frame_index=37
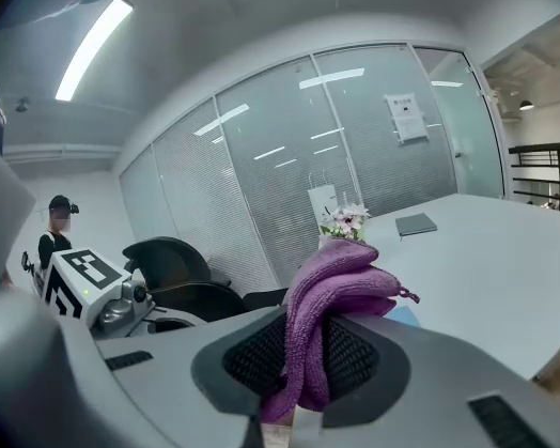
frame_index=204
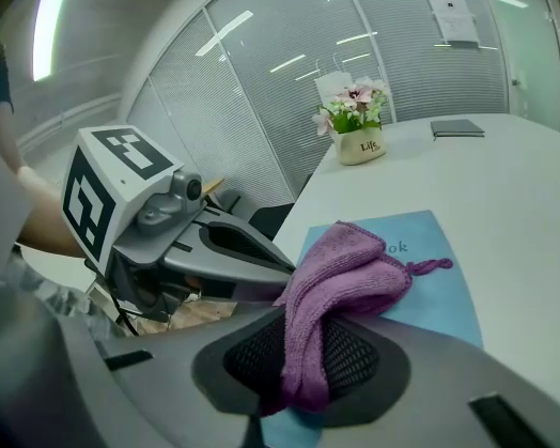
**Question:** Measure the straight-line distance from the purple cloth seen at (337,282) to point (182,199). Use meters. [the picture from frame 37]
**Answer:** Roughly 2.27 metres.

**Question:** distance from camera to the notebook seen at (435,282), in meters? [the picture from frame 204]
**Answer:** I'd say 0.08 metres.

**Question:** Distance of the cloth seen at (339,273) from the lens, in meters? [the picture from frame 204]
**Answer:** Roughly 0.10 metres from the viewpoint.

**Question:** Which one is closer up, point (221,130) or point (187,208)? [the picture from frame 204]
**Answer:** That would be point (187,208).

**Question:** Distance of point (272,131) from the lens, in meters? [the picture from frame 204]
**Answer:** The camera is 1.43 metres from point (272,131).

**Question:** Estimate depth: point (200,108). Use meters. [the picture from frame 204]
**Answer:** Maybe 1.52 metres.

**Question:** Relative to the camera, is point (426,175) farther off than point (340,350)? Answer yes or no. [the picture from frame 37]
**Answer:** yes

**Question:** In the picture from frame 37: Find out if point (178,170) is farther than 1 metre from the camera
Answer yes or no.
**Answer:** yes

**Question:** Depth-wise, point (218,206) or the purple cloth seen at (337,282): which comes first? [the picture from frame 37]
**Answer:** The purple cloth seen at (337,282) is the nearer one.

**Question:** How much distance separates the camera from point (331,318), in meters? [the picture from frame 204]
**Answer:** That's 0.08 metres.

